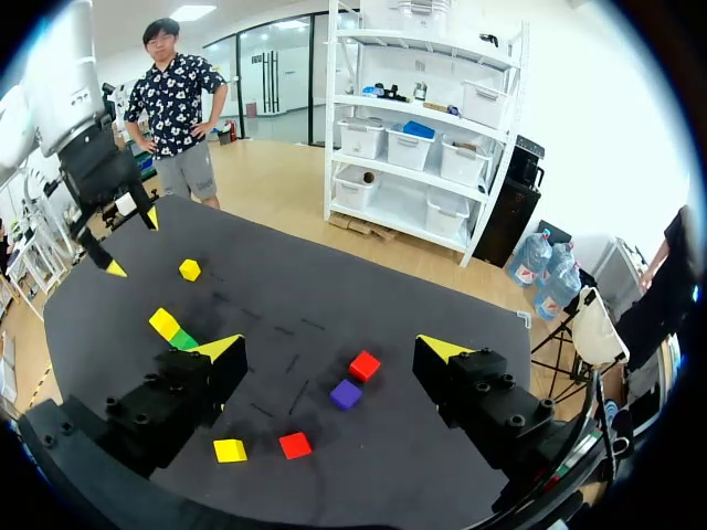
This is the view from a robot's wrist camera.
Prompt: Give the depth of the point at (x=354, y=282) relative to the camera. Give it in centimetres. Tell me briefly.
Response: The depth is 43.8 centimeters.

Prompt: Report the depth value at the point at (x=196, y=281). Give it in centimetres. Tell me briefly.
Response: Looks like 41.5 centimeters.

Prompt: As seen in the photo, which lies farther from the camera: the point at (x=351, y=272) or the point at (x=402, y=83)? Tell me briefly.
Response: Looks like the point at (x=402, y=83).

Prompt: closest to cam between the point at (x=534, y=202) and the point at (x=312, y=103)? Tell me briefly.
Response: The point at (x=534, y=202) is in front.

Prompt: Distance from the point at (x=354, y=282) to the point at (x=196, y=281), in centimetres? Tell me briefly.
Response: Close to 32.2 centimeters.

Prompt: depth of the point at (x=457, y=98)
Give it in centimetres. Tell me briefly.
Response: About 119.8 centimeters from the camera.

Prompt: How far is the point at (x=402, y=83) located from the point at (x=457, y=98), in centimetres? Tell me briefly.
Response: It's about 41.5 centimeters.

